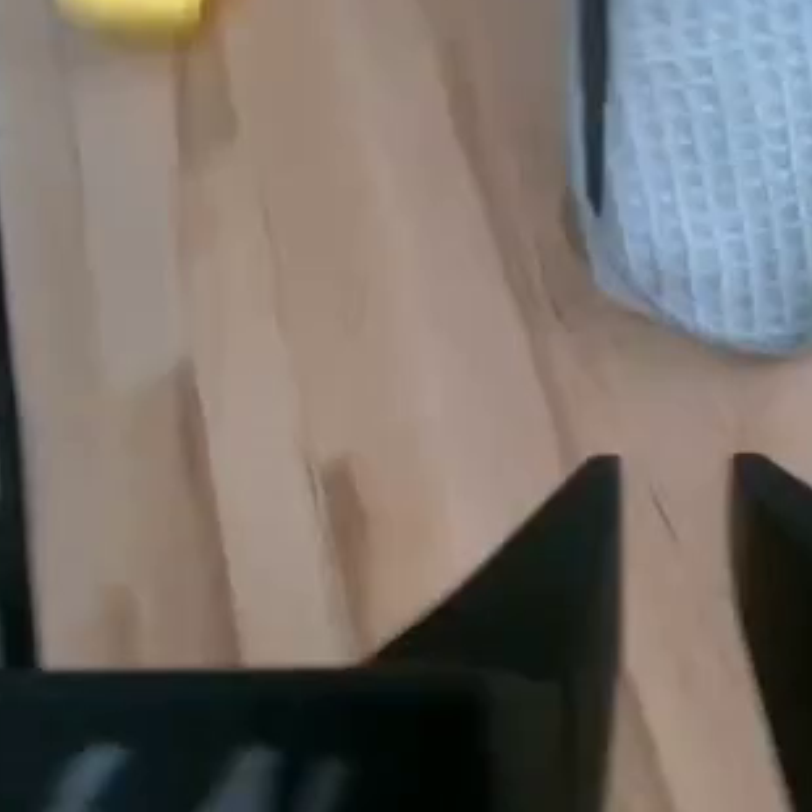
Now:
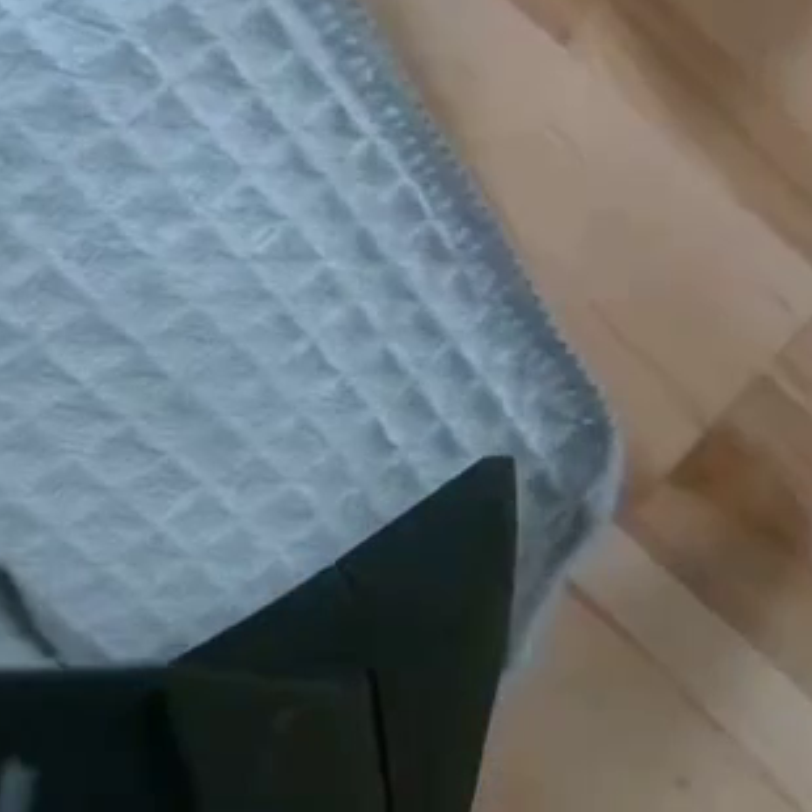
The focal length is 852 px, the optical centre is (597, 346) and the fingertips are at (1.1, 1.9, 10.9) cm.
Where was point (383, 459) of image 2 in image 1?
[790, 222]
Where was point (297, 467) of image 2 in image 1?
[749, 204]
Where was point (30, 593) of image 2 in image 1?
[609, 192]
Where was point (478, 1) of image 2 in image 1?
out of view
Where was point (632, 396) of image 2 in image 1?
out of view
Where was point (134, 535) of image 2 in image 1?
[667, 198]
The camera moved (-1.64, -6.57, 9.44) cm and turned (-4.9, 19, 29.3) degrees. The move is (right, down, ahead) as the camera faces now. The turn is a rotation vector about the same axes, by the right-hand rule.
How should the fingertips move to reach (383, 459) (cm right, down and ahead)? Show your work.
Same point in image 1: (790, 222)
Lens distortion: small
With the camera's turn undone = (790, 222) rotated by (4.9, -19, -29.3) degrees = (412, 142)
Parallax in y = 142 - 459 = -317 px
Pixels from centre = 142 - 346 = -204 px
Depth = (focal length * move down - pixels from centre * move ahead) / parallax = (852 * (-6.57) - (-204) * 9.44) / (-317) = (-5597.64 - (-1925.76)) / (-317) = -3671.88 / (-317) = 11.6 cm
Right of the camera = (x - centre x) * depth / focal length = (383 - 597) * 11.6 / 852 = -2.9 cm
Down from the camera = (y - centre y) * depth / focal length = (459 - 346) * 11.6 / 852 = 1.5 cm
Offset = (right, down, depth) - fingertips = (-2.9, 1.5, 11.6) - (1.1, 1.9, 10.9) = (-4.0, -0.4, 0.7) cm
If I closed now, would that point be between the fingertips? maybe
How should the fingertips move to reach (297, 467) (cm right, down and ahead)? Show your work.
Same point in image 1: (749, 204)
Lens distortion: small
With the camera's turn undone = (749, 204) rotated by (4.9, -19, -29.3) degrees = (365, 143)
Parallax in y = 143 - 467 = -324 px
Pixels from centre = 143 - 346 = -203 px
Depth = (focal length * move down - pixels from centre * move ahead) / parallax = (852 * (-6.57) - (-203) * 9.44) / (-324) = (-5597.64 - (-1916.32)) / (-324) = -3681.32 / (-324) = 11.4 cm
Right of the camera = (x - centre x) * depth / focal length = (297 - 597) * 11.4 / 852 = -4.0 cm
Down from the camera = (y - centre y) * depth / focal length = (467 - 346) * 11.4 / 852 = 1.6 cm
Offset = (right, down, depth) - fingertips = (-4.0, 1.6, 11.4) - (1.1, 1.9, 10.9) = (-5.1, -0.3, 0.5) cm
If I closed now, would that point be between the fingertips? no
